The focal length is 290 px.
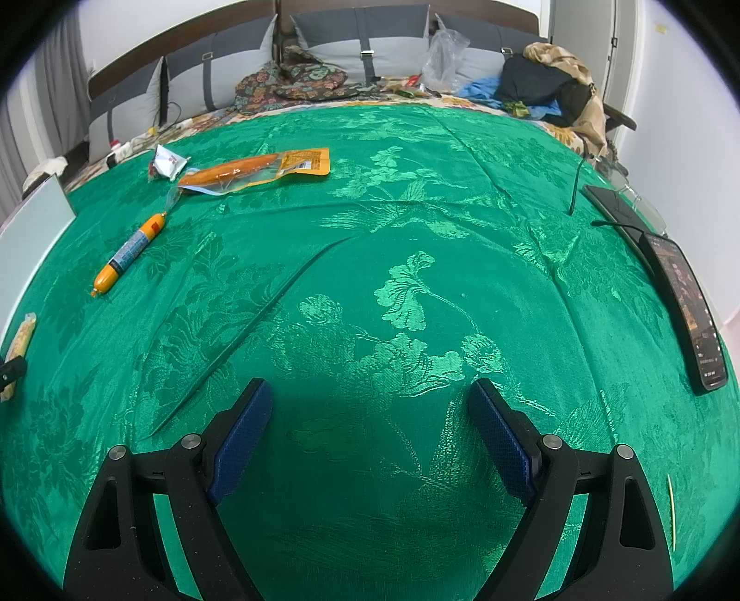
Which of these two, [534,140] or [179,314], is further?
[534,140]

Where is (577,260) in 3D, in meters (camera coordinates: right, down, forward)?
(0.157, -0.034, 0.167)

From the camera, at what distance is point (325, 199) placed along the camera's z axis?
210 millimetres

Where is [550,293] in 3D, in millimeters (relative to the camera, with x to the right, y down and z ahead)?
(112, -8, 148)

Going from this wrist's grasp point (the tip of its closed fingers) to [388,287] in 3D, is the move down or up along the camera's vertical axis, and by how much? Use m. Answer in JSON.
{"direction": "up", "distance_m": 0.046}

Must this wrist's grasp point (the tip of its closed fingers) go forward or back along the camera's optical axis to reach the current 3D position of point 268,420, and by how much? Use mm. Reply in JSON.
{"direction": "back", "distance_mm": 25}

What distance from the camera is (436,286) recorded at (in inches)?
6.02

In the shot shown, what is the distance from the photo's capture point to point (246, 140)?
1.097 ft

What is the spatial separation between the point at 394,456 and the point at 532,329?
0.096 meters

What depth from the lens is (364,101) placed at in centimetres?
72.0

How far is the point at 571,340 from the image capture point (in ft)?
0.421

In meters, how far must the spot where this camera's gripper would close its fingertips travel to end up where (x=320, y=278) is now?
0.065

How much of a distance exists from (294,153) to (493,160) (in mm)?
217

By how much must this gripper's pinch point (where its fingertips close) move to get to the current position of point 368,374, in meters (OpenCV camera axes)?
(0.000, -0.006, -0.005)

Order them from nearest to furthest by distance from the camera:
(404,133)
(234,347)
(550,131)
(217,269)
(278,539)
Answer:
(278,539) < (234,347) < (217,269) < (404,133) < (550,131)

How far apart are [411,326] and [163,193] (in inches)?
12.74

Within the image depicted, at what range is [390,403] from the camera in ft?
0.378

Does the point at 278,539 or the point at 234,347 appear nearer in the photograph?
the point at 278,539

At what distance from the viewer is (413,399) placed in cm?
11.6

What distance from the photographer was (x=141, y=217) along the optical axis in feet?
0.751

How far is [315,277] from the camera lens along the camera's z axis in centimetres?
15.9

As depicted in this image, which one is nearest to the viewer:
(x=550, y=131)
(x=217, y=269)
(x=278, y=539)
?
(x=278, y=539)

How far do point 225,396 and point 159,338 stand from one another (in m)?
0.064

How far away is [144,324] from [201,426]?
87mm

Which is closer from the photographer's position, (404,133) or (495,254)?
(495,254)

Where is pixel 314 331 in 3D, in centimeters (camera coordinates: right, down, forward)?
(-2.5, 1.3, 13.8)

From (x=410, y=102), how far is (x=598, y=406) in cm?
93.2
